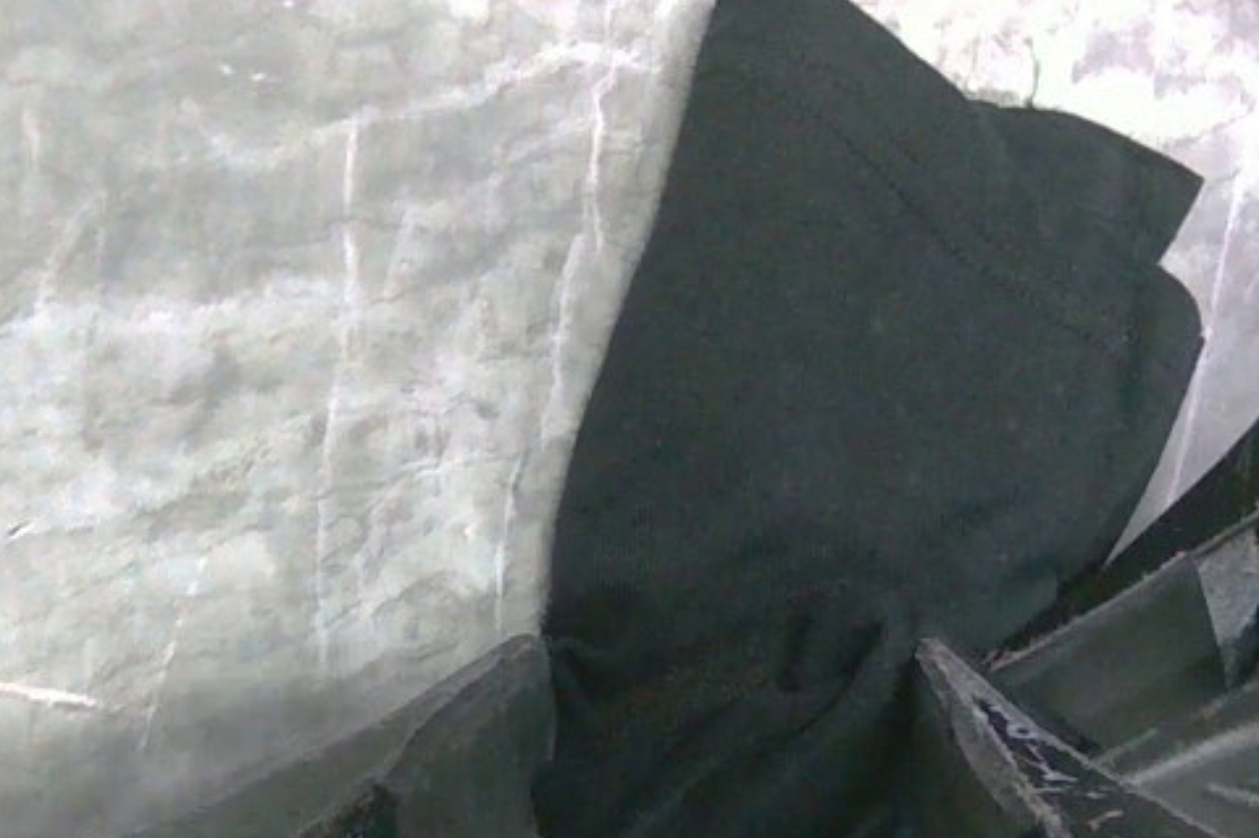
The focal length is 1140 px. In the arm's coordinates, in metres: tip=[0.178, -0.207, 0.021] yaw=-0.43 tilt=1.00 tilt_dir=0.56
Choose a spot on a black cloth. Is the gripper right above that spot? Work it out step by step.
Black cloth: pixel (905, 345)
Where the gripper would land: (659, 639)
Gap right in the image: about 0.048 m
Gap up in the image: about 0.042 m
Image right, in the arm's axes = (cos(yaw), sin(yaw)) = (cos(-0.43), sin(-0.43)) = (0.909, -0.417)
Image up, in the arm's axes = (-sin(yaw), cos(yaw)) = (0.417, 0.909)
Move = gap right * image right + gap up * image up = 0.048 * (0.909, -0.417) + 0.042 * (0.417, 0.909) = (0.061, 0.018) m
Goal = tip + move = (0.178, -0.207) + (0.061, 0.018) = (0.239, -0.189) m
Length of the move = sqrt(0.061^2 + 0.018^2) = 0.064 m
Lined up (within 0.02 m)? 0.064 >= 0.02, so no
